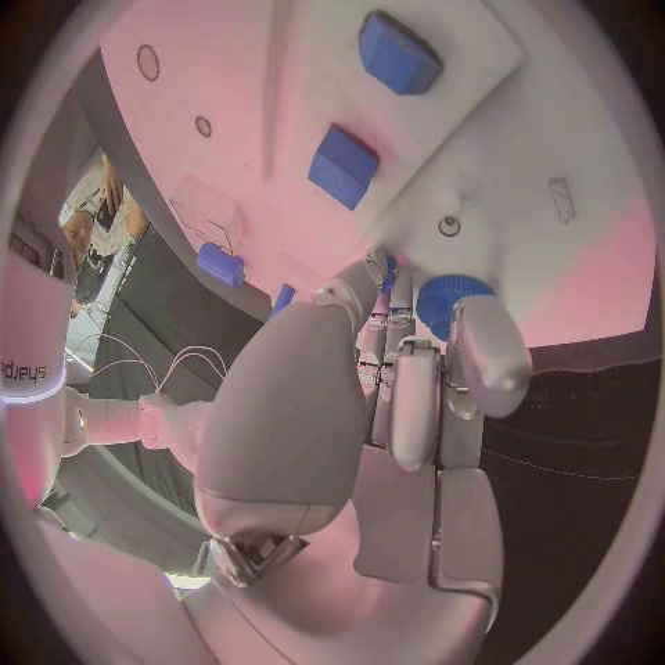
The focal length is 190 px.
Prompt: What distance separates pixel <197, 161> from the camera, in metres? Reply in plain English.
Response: Roughly 0.093 metres.

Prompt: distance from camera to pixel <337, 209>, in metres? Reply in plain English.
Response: Approximately 0.095 metres.

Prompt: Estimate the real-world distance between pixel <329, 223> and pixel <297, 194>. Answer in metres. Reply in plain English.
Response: That's roughly 0.024 metres.

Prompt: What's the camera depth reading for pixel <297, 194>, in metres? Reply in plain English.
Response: Looks like 0.099 metres.

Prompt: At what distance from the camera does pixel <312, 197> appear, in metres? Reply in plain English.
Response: I'd estimate 0.096 metres.

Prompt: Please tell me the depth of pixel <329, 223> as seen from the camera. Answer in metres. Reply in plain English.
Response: Its depth is about 0.108 metres.

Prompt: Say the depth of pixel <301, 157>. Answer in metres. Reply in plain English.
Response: Roughly 0.075 metres from the viewpoint.

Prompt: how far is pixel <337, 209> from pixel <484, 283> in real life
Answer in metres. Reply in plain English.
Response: Close to 0.090 metres.

